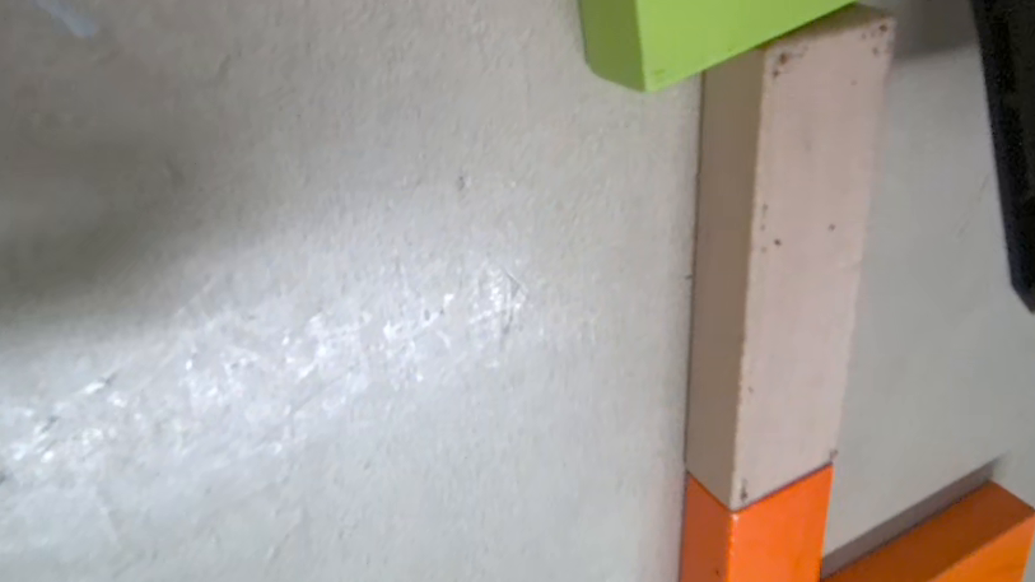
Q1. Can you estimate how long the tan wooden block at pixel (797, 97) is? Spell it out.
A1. Nine centimetres.

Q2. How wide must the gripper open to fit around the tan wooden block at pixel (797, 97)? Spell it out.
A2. Three centimetres.

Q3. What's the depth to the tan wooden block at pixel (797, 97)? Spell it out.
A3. Fourteen centimetres.

